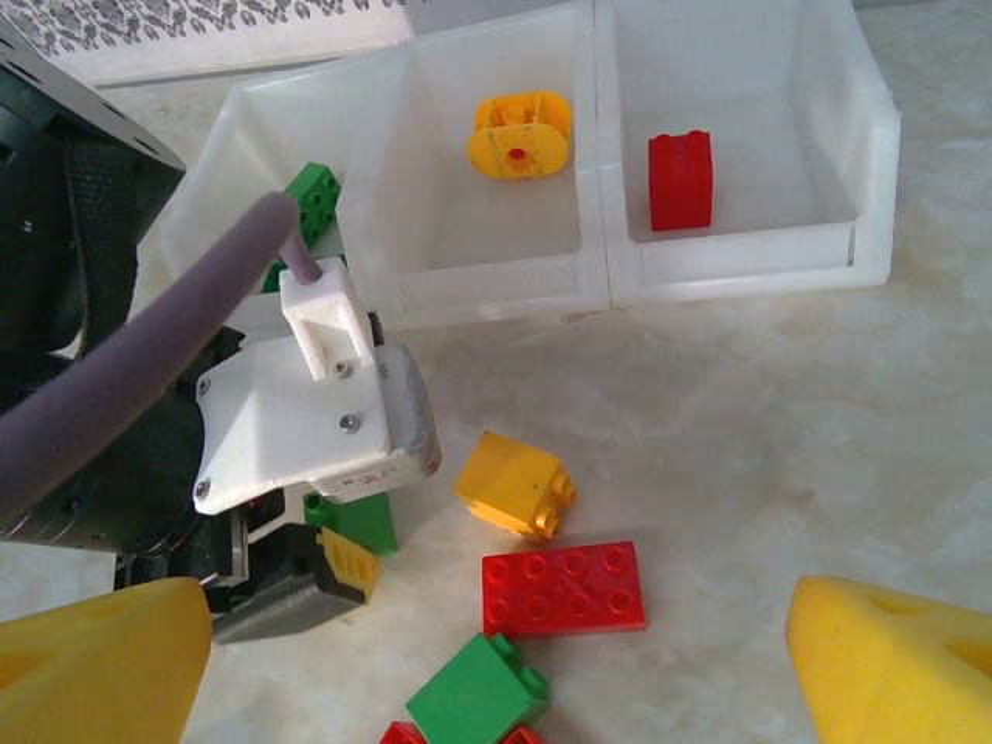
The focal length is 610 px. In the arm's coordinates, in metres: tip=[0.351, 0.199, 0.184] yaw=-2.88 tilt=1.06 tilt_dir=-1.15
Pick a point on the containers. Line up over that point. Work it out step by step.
Containers: at (744, 264)
Going straight down, the gripper lands at: (625, 710)
Error right in the picture ≈ 0.080 m
Error up in the picture ≈ 0.171 m
Picture right, in the arm's axes = (cos(yaw), sin(yaw)) = (cos(-2.88), sin(-2.88)) = (-0.966, -0.259)
Picture up, in the arm's axes = (-sin(yaw), cos(yaw)) = (0.259, -0.966)
Move = error right × picture right + error up × picture up = 0.080 × (-0.966, -0.259) + 0.171 × (0.259, -0.966) = (-0.033, -0.186) m
Goal = tip + move = (0.351, 0.199) + (-0.033, -0.186) = (0.318, 0.013) m
Length of the move = √((-0.033)² + (-0.186)²) = 0.189 m
Already lined up (within 0.02 m)? 0.189 ≥ 0.02, so no
